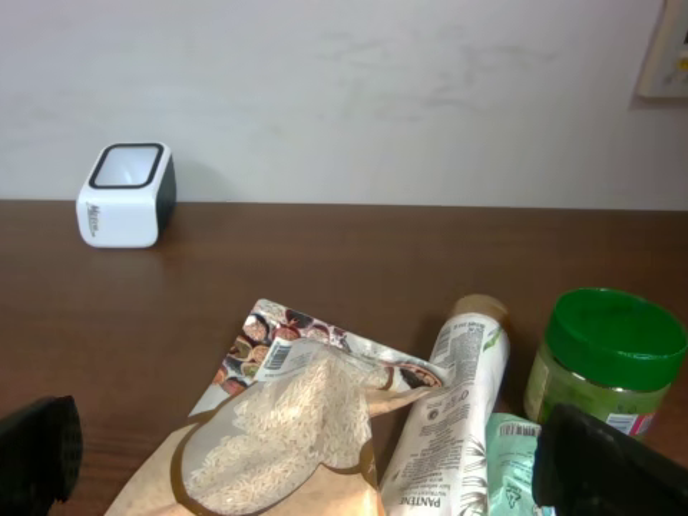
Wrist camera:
measured depth of pixel [485, 146]: 23 in
distance from camera to pixel [290, 384]: 11 in
pixel [588, 435] z-depth: 3 in
